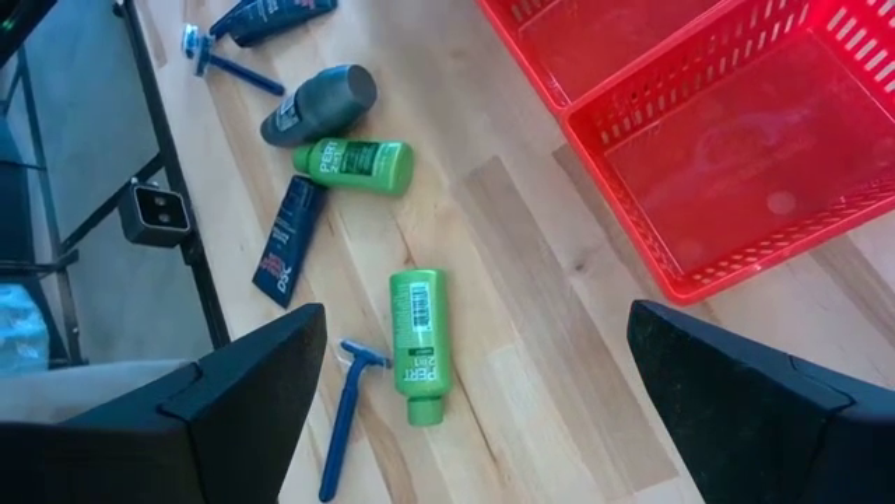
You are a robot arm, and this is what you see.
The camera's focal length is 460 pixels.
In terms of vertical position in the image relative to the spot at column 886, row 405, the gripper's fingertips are further up.
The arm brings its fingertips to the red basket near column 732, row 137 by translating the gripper 6 inches to the right, 1 inch up and 6 inches forward.
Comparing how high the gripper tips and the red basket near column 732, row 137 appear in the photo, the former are lower.
